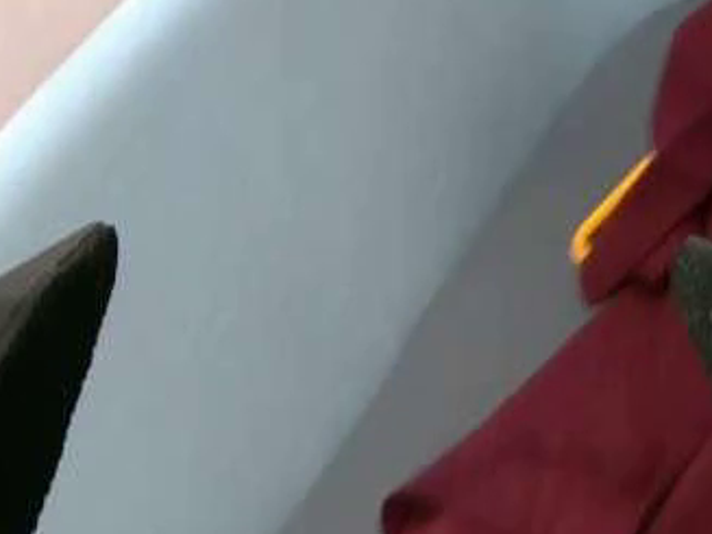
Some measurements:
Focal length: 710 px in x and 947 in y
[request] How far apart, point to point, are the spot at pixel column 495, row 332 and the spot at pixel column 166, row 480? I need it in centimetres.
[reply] I'd say 31.6 cm.
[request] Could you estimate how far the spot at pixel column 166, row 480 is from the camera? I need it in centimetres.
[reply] The depth is 63.1 cm.
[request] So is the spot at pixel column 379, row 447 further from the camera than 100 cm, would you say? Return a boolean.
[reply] False
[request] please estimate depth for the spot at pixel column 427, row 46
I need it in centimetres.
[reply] It's roughly 74.2 cm from the lens.
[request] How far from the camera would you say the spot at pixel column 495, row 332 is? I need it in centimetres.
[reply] 66.1 cm or so.
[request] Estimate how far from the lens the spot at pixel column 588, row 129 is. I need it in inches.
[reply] The camera is 31.2 in from the spot at pixel column 588, row 129.
